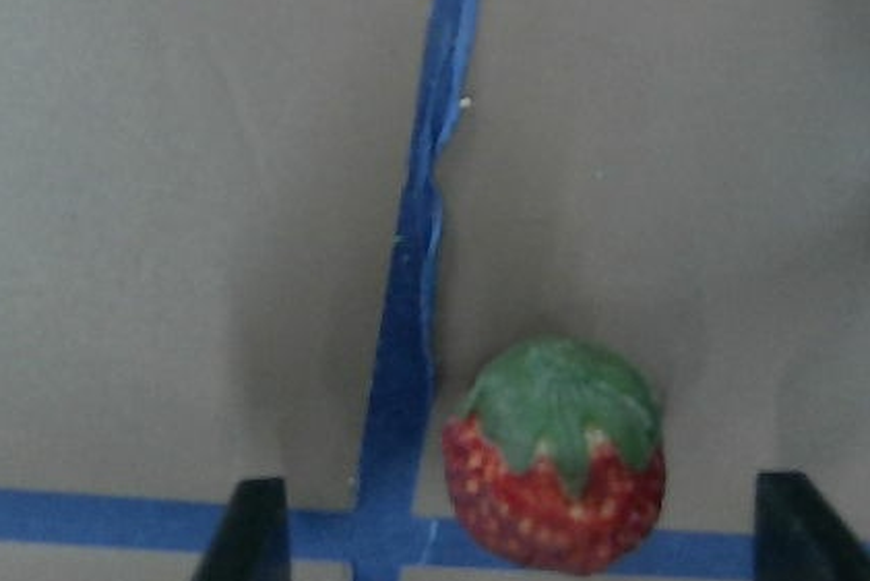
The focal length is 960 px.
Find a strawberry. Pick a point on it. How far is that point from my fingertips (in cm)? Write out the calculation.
Where the fingertips would meet: at (518, 514), depth ≈ 16.0 cm
Strawberry: at (554, 439), depth ≈ 13.3 cm
Ahead = object depth − fingertip depth = 13.3 − 16.0 = -2.7 cm
Right of the fingertips ≈ 0.3 cm
Down from the fingertips ≈ -2.0 cm
Straight-line distance = √(ahead² + right² + down²) = √((-2.7)² + 0.3² + (-2.0)²) = 3.4 cm
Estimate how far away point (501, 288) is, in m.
0.148
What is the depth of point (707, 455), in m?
0.162
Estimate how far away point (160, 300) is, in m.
0.143
